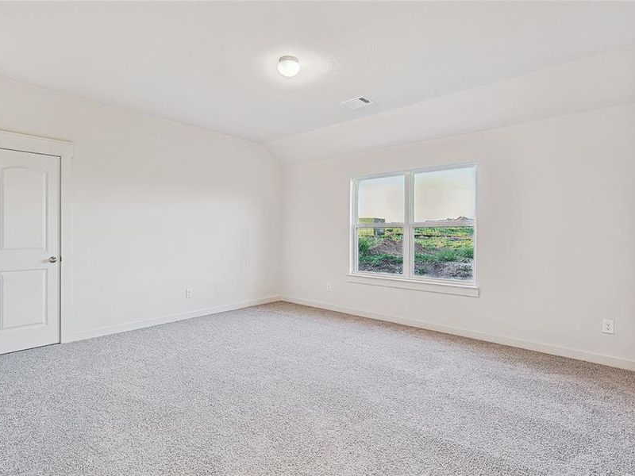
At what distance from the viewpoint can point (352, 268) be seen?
207 inches

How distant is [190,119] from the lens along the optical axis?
4.47 meters

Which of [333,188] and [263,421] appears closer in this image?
[263,421]

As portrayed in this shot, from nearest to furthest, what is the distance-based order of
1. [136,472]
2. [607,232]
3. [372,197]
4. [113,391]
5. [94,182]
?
[136,472] → [113,391] → [607,232] → [94,182] → [372,197]

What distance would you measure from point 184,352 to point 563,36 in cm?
404

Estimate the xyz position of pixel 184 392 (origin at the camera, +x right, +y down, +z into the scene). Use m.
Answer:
(-0.97, 1.12, 2.58)

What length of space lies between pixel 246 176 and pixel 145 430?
400 centimetres

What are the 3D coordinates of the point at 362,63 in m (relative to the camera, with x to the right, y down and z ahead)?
(0.37, -1.45, 2.97)

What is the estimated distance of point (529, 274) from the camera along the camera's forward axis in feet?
12.1

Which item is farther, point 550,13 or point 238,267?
point 238,267

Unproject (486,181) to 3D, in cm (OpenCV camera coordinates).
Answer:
(186, -62, 396)

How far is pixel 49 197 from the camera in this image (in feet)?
11.7

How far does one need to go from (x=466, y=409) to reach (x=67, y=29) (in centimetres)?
378

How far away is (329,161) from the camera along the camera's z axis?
214 inches

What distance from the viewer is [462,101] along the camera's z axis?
368 cm

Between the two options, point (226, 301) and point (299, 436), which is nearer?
point (299, 436)

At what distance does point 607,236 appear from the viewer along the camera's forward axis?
326 cm

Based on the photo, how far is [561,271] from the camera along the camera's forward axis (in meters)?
3.50

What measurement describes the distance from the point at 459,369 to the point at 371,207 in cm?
258

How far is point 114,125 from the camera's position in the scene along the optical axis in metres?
4.02

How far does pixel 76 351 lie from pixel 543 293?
4.61 m

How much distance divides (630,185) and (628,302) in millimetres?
1021

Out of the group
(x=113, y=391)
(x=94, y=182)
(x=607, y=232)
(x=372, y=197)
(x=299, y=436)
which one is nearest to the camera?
(x=299, y=436)
